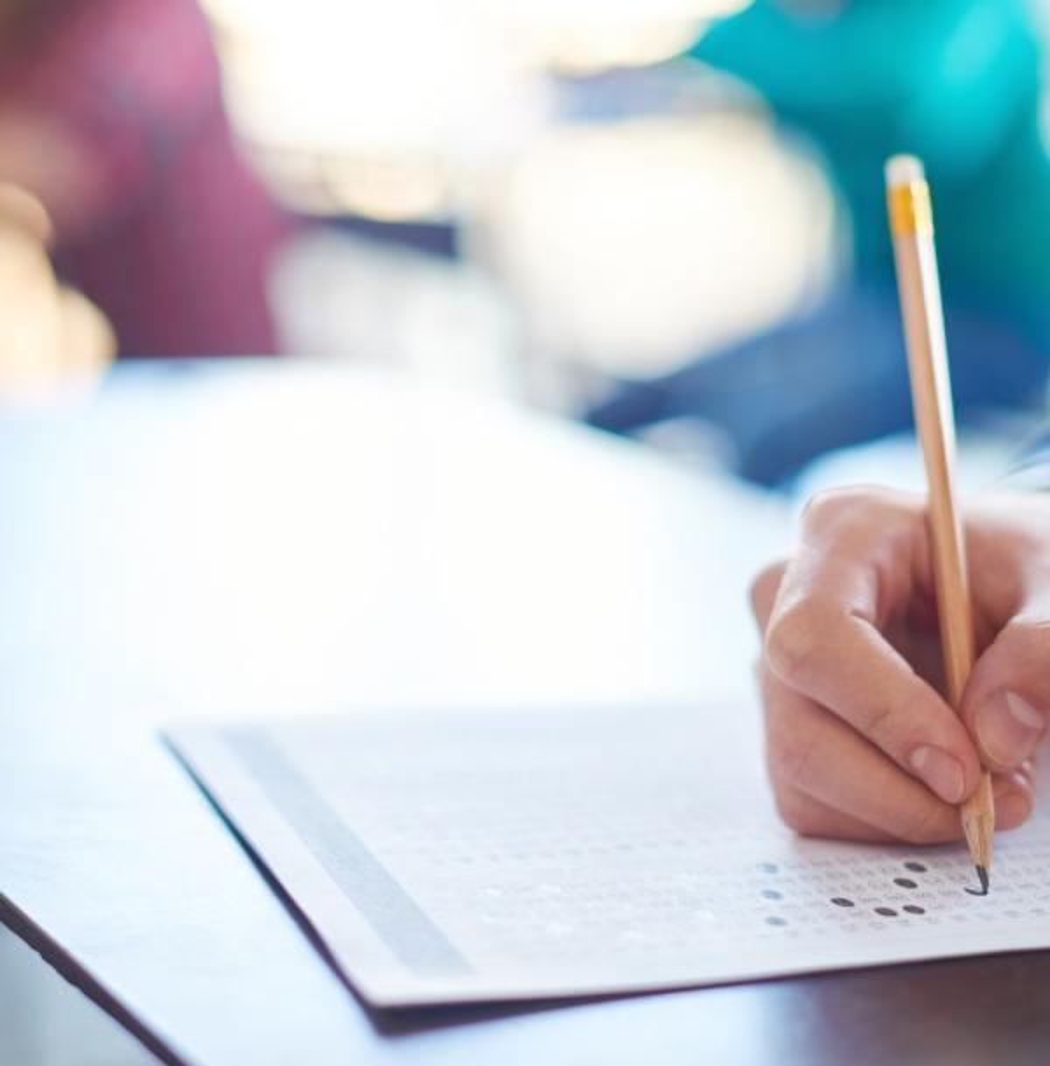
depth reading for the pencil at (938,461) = 0.644 m
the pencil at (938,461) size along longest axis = 0.175 m
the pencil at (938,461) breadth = 0.006 m
